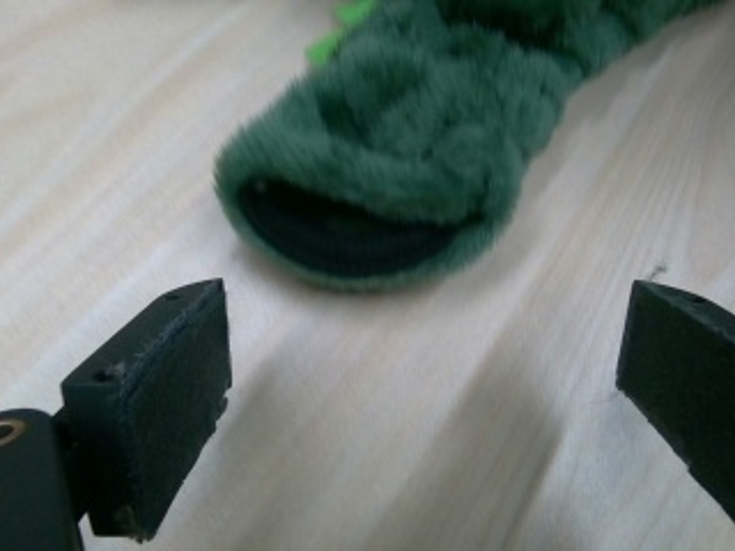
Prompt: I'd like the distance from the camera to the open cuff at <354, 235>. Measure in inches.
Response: 4.4 in.

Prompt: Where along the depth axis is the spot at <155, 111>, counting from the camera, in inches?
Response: 5.6 in.

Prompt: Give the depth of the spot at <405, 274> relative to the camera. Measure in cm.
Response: 11.4 cm.

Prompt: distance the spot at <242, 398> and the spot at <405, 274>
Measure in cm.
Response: 4.7 cm.

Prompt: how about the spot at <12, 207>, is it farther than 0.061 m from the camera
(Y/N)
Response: Y.

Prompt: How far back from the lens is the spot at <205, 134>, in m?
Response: 0.141 m.

